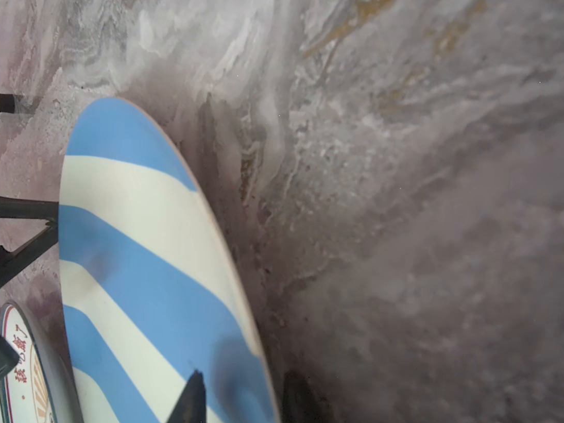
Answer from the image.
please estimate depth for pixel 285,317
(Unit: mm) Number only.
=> 104
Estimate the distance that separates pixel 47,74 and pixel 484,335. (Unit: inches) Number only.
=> 10.7
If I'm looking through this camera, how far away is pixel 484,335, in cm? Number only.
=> 7.3
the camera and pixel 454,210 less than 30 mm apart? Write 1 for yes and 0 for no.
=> 0
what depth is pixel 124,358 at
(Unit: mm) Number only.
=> 168
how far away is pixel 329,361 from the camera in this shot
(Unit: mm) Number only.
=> 96
